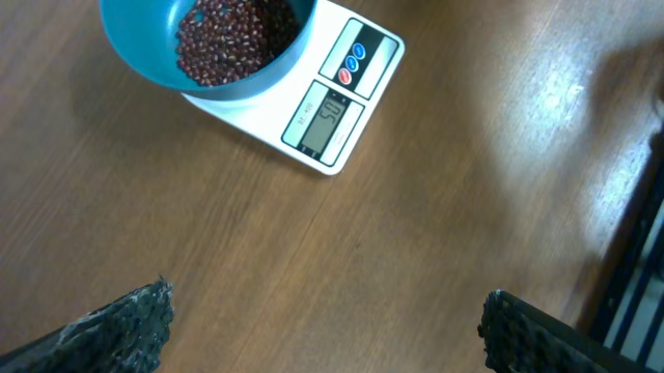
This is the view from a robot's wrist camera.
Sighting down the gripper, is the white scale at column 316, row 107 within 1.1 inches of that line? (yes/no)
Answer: Yes
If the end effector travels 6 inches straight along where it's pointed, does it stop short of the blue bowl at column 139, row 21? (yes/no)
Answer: Yes
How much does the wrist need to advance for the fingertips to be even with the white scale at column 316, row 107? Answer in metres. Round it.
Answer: 0.25
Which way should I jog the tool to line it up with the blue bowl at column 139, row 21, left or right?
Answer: left
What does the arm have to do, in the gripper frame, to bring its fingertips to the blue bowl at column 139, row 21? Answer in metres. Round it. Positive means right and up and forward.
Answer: [-0.16, 0.07, 0.24]
